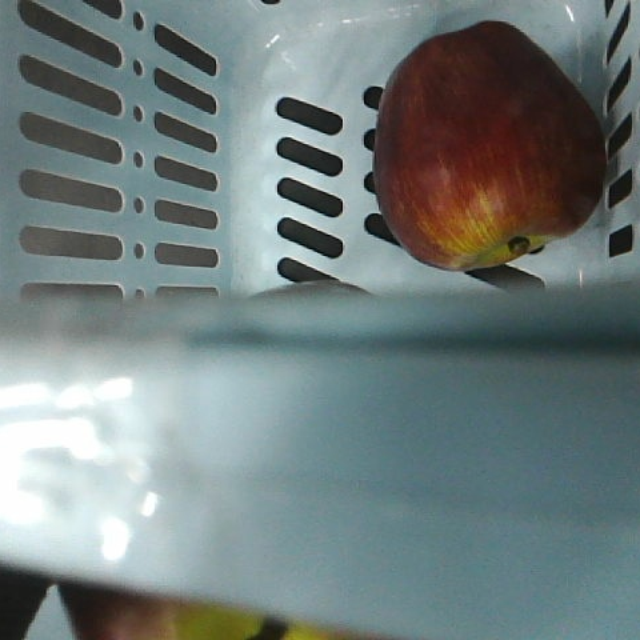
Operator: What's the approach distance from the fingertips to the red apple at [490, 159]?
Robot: 10.9 centimeters
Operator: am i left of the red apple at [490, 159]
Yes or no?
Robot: Yes
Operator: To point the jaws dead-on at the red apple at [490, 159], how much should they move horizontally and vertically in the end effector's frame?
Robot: 6.0 centimeters to the right and 3.6 centimeters up
